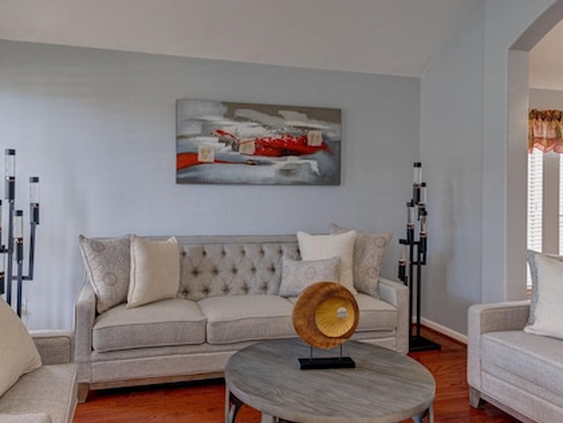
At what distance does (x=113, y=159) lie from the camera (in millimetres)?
3693

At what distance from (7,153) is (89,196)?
681 mm

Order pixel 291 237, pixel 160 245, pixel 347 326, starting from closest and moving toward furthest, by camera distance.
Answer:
pixel 347 326 → pixel 160 245 → pixel 291 237

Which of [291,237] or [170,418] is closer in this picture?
[170,418]

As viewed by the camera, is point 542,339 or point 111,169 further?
point 111,169

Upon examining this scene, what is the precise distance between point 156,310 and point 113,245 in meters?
0.57

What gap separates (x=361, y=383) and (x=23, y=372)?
132cm

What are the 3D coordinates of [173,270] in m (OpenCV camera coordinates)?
(-0.75, 0.40, 3.28)

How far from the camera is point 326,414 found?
1.67 meters

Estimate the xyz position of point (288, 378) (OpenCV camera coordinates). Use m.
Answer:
(0.03, 0.67, 1.98)

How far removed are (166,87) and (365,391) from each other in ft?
9.33

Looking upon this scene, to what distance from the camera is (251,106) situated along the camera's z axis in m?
3.98

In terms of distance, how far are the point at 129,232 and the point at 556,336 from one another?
9.52 ft

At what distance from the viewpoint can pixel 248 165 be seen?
4.00m

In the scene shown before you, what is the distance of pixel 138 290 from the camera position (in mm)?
3069

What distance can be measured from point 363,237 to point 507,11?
6.18 ft

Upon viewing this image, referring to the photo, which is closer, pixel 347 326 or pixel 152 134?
pixel 347 326

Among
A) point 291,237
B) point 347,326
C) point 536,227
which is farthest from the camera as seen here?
point 536,227

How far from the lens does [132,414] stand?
2.65 meters

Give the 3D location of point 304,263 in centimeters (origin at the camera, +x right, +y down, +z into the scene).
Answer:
(16, 38, 351)

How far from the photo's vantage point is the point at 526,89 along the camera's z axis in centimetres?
348

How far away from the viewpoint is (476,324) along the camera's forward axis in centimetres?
279

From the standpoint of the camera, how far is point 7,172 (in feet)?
10.5
